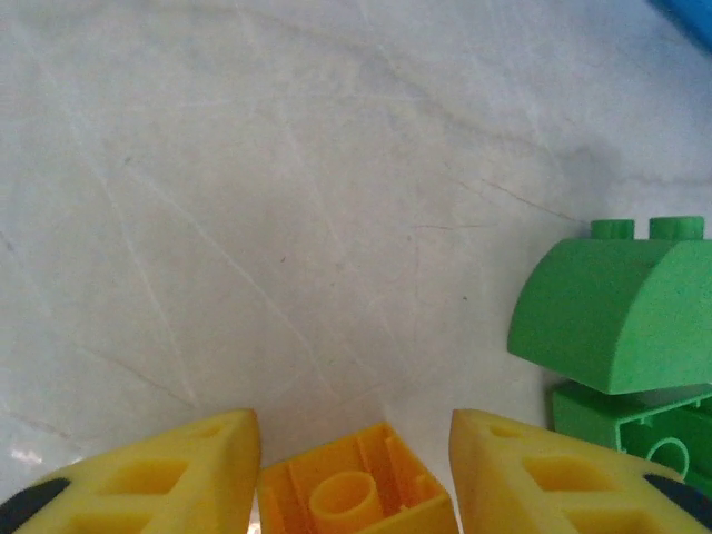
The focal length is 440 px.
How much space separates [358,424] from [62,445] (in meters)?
0.060

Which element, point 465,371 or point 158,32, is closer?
point 158,32

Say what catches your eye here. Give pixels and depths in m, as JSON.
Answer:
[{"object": "orange lego", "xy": [356, 496], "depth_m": 0.079}]

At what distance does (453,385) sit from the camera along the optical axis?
0.106 metres

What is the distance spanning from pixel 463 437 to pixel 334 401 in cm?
2.9

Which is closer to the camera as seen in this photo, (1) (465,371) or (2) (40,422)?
(2) (40,422)

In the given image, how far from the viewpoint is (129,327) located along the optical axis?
0.085 m

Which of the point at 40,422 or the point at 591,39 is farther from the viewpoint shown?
the point at 591,39

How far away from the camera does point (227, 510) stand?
7.2 centimetres

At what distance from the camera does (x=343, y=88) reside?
9.4 centimetres

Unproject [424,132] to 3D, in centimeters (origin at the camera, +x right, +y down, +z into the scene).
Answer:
(1.7, -3.1, 10.0)

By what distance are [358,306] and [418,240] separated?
0.021m

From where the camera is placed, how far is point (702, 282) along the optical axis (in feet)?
0.274

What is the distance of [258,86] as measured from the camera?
8.9 centimetres

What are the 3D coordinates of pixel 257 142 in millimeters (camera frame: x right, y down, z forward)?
(-19, -26, 90)

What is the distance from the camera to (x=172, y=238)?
8.7cm

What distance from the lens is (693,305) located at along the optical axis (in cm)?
8.3
